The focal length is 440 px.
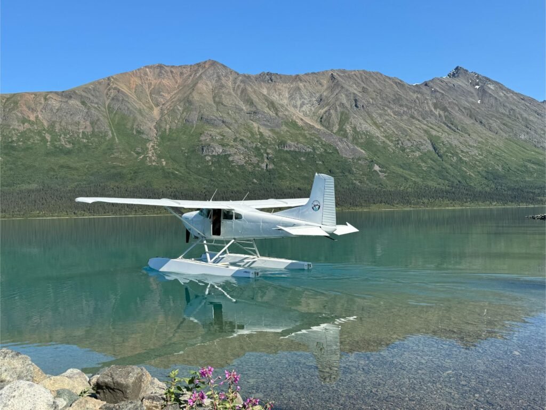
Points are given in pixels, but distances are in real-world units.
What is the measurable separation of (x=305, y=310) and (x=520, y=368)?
7692mm

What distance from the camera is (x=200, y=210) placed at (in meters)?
26.3

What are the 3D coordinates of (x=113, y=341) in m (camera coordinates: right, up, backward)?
(-4.74, -4.05, -13.09)

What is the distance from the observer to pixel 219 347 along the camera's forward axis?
12.2 meters

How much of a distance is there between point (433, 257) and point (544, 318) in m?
16.2

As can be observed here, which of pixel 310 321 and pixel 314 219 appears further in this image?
pixel 314 219

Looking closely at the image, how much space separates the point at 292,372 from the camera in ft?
32.6

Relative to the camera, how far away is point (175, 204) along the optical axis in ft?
79.8

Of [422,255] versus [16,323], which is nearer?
[16,323]

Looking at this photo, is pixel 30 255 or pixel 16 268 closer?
pixel 16 268

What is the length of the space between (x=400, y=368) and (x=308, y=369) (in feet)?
6.86

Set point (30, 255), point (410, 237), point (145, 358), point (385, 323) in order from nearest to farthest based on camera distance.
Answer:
1. point (145, 358)
2. point (385, 323)
3. point (30, 255)
4. point (410, 237)

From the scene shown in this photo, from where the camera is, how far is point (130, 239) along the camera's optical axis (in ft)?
175

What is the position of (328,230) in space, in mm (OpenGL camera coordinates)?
(2873, -1346, -22938)

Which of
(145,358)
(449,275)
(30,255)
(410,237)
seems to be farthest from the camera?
(410,237)

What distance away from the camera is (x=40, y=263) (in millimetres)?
33125

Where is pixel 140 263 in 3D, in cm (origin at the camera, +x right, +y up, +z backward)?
(-950, -419, -3159)

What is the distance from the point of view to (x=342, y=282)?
21.2m

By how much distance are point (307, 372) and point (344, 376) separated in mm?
853

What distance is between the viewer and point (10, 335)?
14.1 meters

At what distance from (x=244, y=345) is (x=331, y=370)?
10.2 ft

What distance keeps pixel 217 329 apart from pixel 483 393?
8.23 m

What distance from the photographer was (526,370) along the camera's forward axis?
9.75 metres
